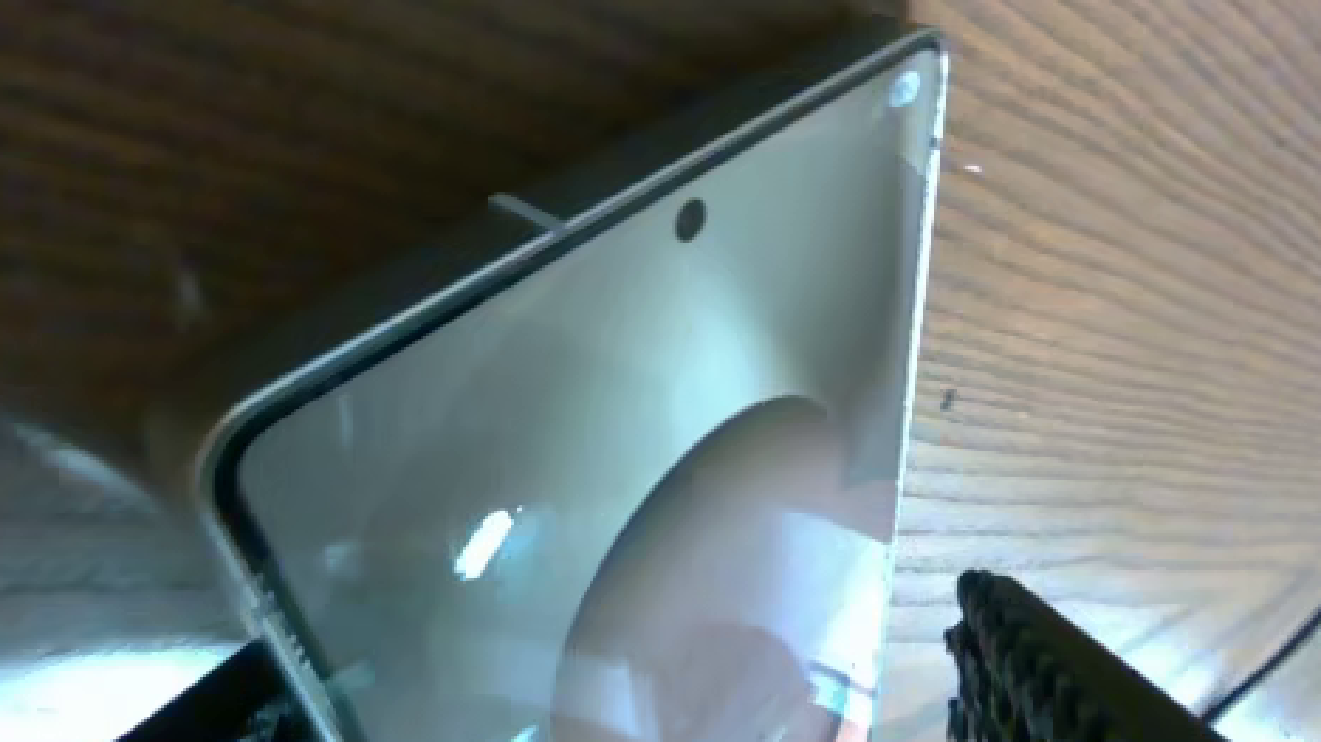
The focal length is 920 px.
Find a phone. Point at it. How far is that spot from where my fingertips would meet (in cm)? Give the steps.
Where the fingertips would meet: pixel (689, 625), depth ~ 9.5 cm
Phone: pixel (537, 469), depth ~ 7.6 cm
Forward = object depth - fingertip depth = 7.6 - 9.5 = -1.9 cm
Right of the fingertips ~ -1.2 cm
Down from the fingertips ~ -2.0 cm
Distance = sqrt(forward**2 + right**2 + down**2) = sqrt((-1.9)**2 + (-1.2)**2 + (-2.0)**2) = 3.0 cm
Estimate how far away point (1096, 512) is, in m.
0.20
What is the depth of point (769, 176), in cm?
8.1
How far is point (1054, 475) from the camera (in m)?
0.18
